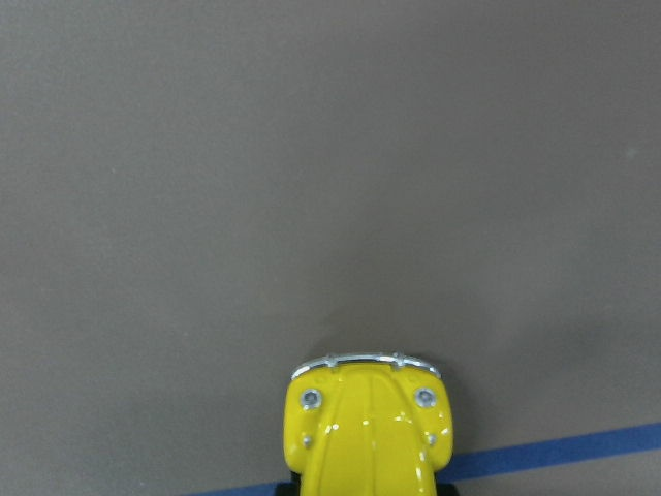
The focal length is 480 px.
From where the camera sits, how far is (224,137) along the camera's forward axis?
0.461ft

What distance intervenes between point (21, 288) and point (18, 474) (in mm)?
66

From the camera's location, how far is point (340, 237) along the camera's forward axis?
14.8 centimetres

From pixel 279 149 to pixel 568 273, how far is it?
0.325 ft

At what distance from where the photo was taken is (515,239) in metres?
0.150

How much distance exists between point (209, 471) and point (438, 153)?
129 mm

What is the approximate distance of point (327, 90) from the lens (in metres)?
0.139

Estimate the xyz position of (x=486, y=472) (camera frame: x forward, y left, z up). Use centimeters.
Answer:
(16.6, -5.4, -7.7)

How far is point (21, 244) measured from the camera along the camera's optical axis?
145 millimetres

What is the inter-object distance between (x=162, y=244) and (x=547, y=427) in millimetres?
142

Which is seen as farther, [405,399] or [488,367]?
[488,367]

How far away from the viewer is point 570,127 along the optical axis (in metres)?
0.144

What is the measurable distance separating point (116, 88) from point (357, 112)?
0.069m

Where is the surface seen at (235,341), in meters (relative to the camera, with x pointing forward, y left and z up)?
(0.154, 0.030, -0.029)

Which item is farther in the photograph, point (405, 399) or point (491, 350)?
point (491, 350)

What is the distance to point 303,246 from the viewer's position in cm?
14.8

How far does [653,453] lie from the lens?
0.550 feet

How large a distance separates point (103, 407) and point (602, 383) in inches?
6.55

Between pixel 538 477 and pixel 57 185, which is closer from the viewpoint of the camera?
pixel 57 185

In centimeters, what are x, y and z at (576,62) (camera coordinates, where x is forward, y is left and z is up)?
(14.0, -7.2, 5.5)

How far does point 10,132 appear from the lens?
13.8 cm
